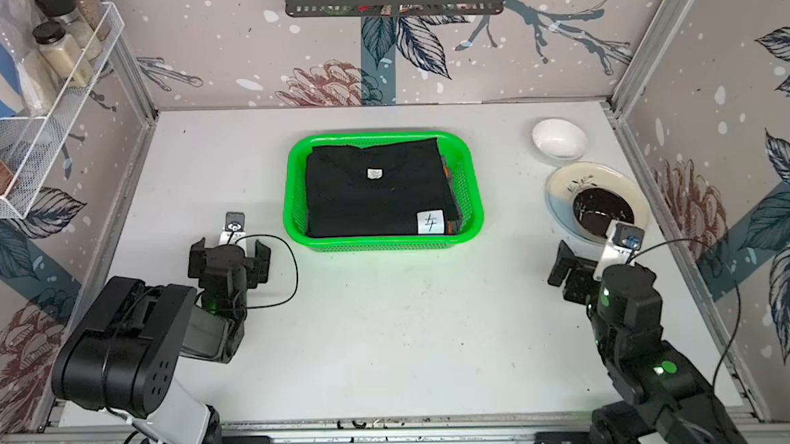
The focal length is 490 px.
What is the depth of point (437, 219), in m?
0.94
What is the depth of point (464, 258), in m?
0.95
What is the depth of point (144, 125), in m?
1.27
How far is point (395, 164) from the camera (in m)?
1.04
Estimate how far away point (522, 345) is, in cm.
87.0
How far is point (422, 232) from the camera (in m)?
0.93
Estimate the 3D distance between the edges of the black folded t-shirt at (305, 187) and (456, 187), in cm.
31.0
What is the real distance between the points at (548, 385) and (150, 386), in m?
0.66
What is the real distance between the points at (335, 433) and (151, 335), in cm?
44.1
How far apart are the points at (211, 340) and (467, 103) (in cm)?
85.8
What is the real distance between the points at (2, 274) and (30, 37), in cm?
37.8
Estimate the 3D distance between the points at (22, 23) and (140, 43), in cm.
38.3
